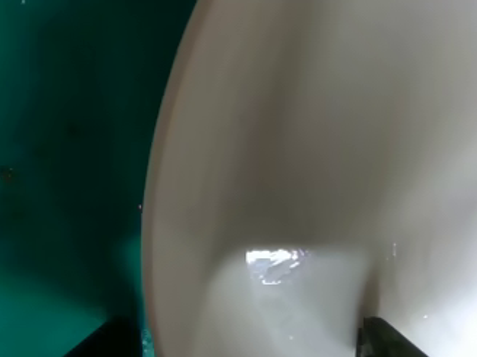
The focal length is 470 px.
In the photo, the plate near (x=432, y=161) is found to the right of the gripper.
